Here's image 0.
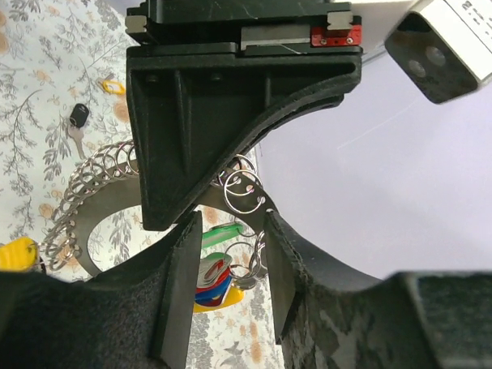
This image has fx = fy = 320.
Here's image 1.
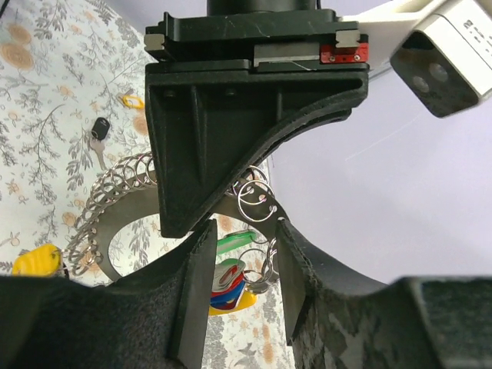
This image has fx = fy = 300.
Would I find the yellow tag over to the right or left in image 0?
left
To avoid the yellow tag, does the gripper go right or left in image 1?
right
